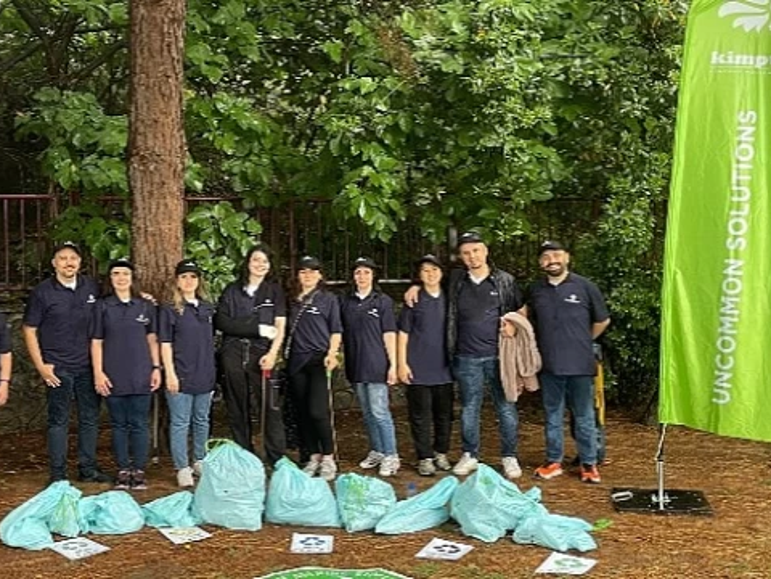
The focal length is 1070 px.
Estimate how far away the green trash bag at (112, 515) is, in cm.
608.6
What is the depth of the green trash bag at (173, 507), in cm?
620.7
